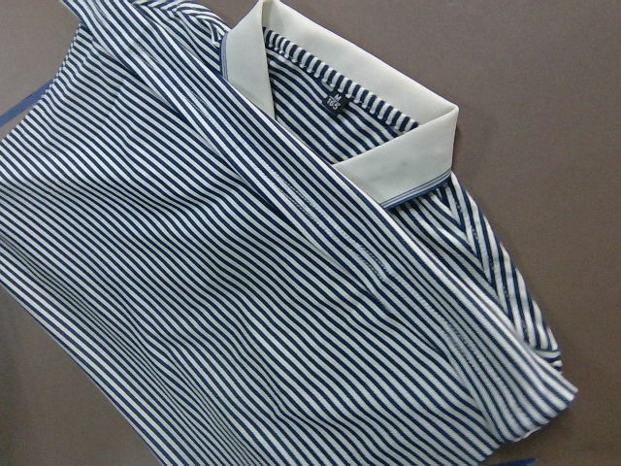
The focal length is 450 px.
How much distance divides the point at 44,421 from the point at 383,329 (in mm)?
343

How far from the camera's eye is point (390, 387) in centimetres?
30.0

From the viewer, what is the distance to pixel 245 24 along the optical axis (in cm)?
31.8

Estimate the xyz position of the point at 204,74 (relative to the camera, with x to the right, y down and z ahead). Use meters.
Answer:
(-0.080, -0.117, 0.333)

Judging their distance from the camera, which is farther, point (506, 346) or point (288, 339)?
point (288, 339)

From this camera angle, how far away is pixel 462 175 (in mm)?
279

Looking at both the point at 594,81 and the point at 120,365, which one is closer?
the point at 594,81

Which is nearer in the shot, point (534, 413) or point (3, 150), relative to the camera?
point (534, 413)

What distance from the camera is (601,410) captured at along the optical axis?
257 mm

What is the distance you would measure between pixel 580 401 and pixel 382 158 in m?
0.186

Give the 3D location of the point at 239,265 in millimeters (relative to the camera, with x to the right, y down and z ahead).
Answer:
(-55, 26, 339)

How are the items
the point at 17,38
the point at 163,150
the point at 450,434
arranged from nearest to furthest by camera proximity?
the point at 450,434
the point at 163,150
the point at 17,38

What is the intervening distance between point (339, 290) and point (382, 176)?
8.4 centimetres

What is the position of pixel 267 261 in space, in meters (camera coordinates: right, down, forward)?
(-0.033, 0.022, 0.330)

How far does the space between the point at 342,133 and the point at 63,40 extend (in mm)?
275

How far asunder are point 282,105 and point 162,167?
106 mm

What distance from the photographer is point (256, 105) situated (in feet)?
1.055

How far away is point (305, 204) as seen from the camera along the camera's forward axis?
309 mm

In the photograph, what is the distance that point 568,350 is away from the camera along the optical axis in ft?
0.859

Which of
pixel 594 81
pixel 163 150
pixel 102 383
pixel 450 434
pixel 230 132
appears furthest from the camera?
pixel 102 383

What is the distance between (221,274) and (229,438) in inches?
5.20

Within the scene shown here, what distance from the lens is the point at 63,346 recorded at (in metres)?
0.399

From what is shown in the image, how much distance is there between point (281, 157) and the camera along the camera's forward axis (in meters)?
0.314
